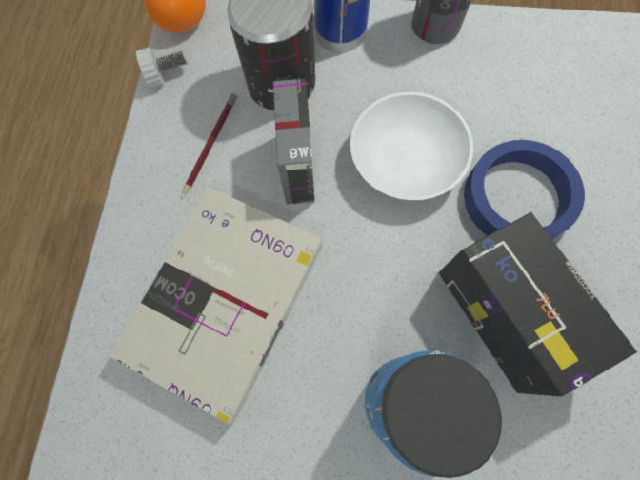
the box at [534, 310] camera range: 33.5 cm
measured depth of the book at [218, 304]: 39.0 cm
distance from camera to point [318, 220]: 44.1 cm
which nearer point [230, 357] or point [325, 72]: point [230, 357]
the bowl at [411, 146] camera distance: 45.8 cm
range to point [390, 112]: 45.5 cm
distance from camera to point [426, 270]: 42.5 cm
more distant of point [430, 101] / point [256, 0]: point [430, 101]
